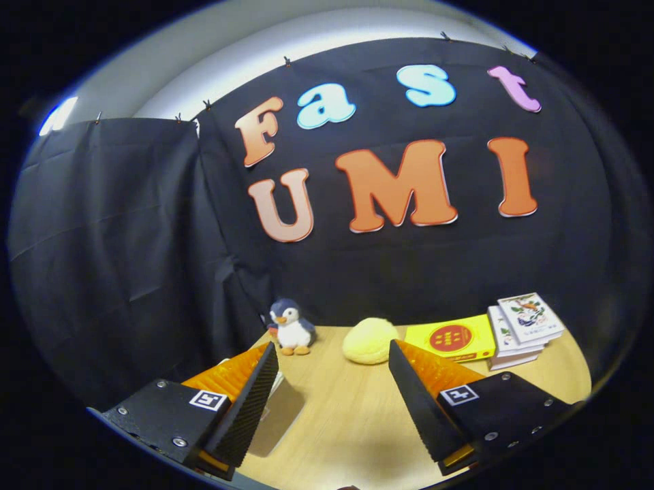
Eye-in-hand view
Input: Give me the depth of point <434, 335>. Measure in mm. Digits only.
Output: 541
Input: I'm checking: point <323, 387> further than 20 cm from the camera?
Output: yes
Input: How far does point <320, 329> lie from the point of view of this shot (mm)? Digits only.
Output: 804
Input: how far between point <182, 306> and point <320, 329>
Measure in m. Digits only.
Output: 0.646
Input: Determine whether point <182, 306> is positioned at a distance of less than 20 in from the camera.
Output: no
